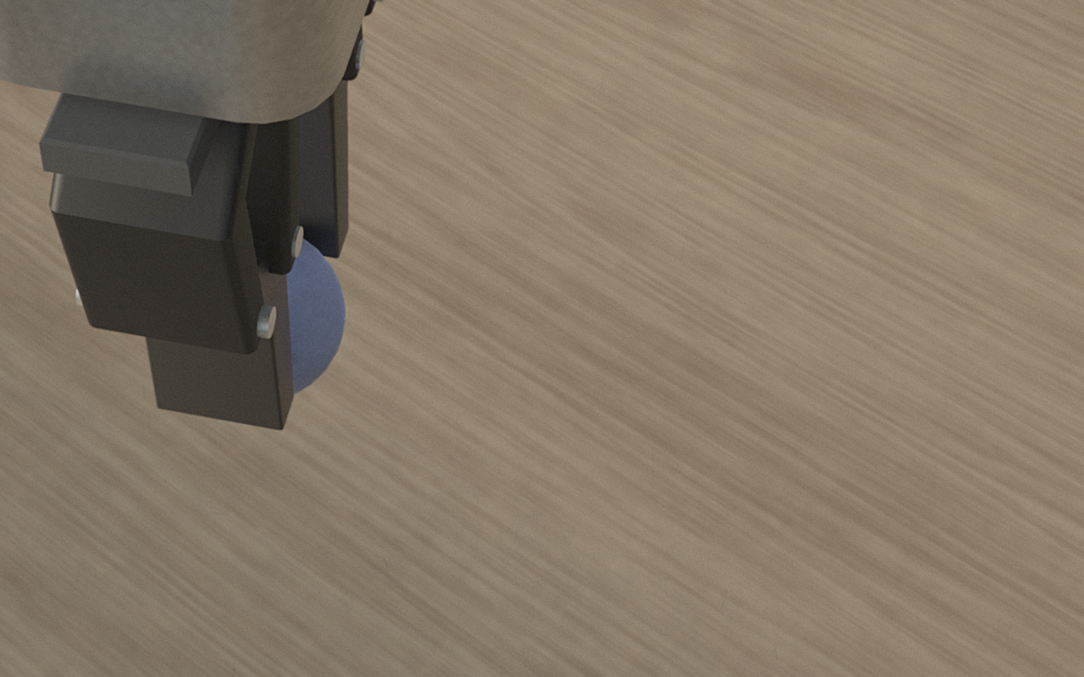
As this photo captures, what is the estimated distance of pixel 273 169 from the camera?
0.341m

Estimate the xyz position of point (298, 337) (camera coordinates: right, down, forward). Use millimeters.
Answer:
(-38, 0, 389)

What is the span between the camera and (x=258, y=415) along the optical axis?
38.4 centimetres

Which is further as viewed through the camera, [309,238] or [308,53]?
[309,238]

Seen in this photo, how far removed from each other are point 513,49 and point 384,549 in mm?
499

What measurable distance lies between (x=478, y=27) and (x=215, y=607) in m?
0.583

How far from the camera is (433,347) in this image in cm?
159.0

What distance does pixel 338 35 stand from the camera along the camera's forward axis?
302 millimetres

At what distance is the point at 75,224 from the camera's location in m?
0.321

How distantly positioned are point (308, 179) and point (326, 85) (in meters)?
0.091

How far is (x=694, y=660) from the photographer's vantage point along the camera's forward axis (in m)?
1.399

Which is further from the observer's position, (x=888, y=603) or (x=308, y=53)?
(x=888, y=603)

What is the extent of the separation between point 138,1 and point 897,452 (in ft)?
4.140

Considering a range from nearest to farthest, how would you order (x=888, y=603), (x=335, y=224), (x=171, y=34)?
(x=171, y=34) → (x=335, y=224) → (x=888, y=603)

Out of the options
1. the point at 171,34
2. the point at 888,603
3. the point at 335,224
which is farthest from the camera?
the point at 888,603

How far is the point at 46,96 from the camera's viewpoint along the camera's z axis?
178.5 cm

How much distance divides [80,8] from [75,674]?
114.0 centimetres

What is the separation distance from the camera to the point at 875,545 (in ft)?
4.801

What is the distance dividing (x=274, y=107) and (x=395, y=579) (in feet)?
3.792

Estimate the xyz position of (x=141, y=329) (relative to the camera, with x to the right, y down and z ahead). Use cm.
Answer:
(-5.5, -0.1, 34.5)

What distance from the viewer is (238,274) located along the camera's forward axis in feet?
1.071

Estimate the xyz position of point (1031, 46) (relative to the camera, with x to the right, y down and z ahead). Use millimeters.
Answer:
(357, -213, 1829)
